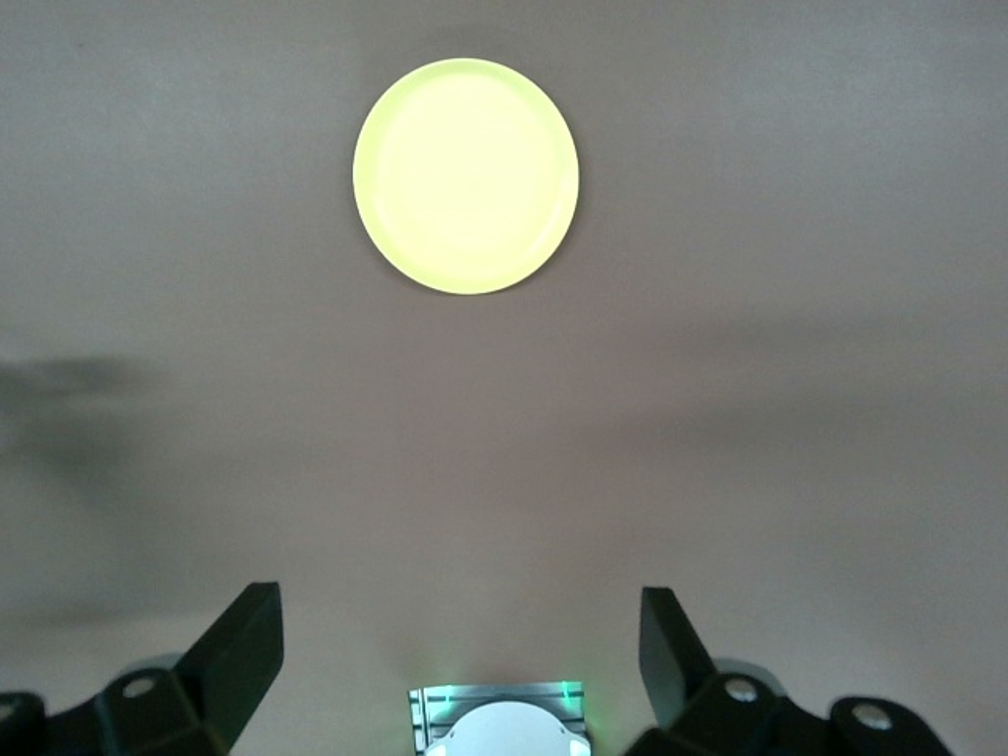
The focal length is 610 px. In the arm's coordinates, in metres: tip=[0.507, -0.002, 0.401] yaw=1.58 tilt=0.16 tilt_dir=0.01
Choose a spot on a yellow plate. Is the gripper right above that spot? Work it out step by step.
Yellow plate: at (465, 174)
Going straight down, the gripper lands at: (490, 324)
Gap right in the picture ≈ -0.018 m
Gap up in the picture ≈ 0.130 m
Picture right, in the arm's axes = (cos(yaw), sin(yaw)) = (cos(1.58), sin(1.58)) = (-0.009, 1.000)
Picture up, in the arm's axes = (-sin(yaw), cos(yaw)) = (-1.000, -0.009)
Move = gap right × picture right + gap up × picture up = -0.018 × (-0.009, 1.000) + 0.130 × (-1.000, -0.009) = (-0.130, -0.019) m
New position = tip + move = (0.507, -0.002) + (-0.130, -0.019) = (0.377, -0.021) m
Distance to move = √((-0.130)² + (-0.019)²) = 0.131 m
Lined up (within 0.02 m)? 0.131 ≥ 0.02, so no
